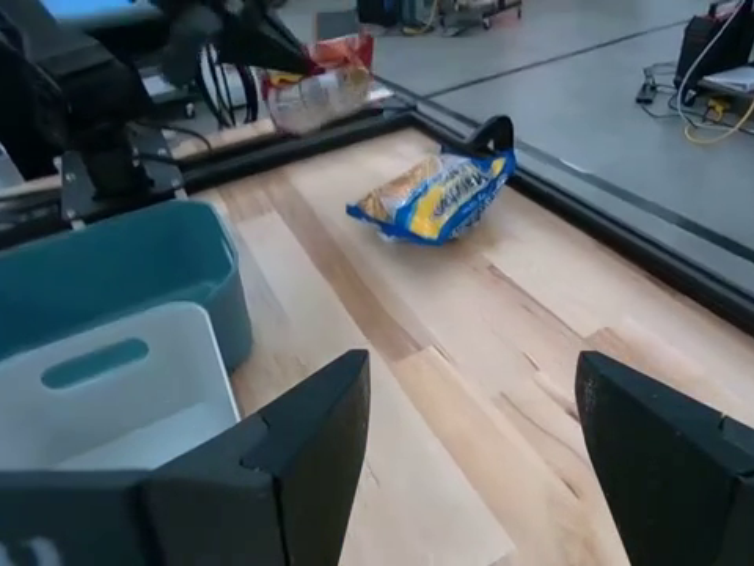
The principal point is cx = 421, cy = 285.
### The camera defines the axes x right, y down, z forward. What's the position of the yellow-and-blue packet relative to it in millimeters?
(-3, -70, 451)

